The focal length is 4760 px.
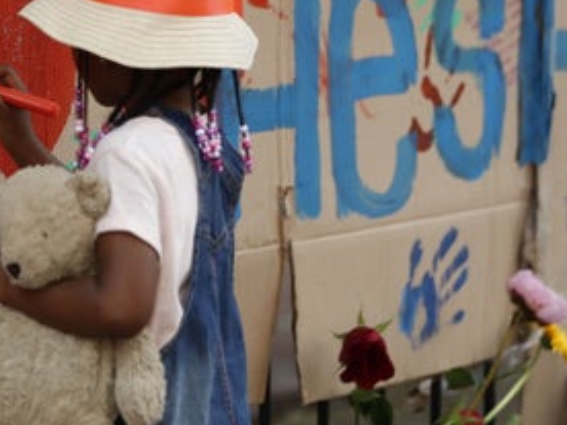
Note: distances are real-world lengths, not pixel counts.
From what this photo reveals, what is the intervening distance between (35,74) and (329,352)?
1114mm

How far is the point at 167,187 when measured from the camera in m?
6.61

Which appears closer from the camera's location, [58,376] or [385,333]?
[58,376]

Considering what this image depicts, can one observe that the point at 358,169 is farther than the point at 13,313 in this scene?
Yes

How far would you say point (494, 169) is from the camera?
9.28m

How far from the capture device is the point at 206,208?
680 cm

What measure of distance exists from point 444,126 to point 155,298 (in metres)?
2.59

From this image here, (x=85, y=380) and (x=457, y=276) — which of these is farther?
(x=457, y=276)

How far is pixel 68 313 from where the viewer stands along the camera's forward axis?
6.54 metres

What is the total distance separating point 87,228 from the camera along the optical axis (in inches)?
258

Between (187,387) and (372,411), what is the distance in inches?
65.0

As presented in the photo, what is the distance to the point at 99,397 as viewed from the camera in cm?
665

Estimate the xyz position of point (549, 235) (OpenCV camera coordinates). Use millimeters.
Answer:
(527, 45, 9452)

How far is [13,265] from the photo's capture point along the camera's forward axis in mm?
6581

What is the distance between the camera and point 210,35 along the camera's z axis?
677 cm

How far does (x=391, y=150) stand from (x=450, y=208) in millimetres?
294

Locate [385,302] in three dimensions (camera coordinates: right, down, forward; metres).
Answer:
(0.19, 0.17, 8.92)

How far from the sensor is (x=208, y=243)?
682 centimetres

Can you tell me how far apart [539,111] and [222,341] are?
2.49m

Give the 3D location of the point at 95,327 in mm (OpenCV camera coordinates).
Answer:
(-257, 157, 6498)

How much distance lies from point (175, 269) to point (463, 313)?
2618 millimetres
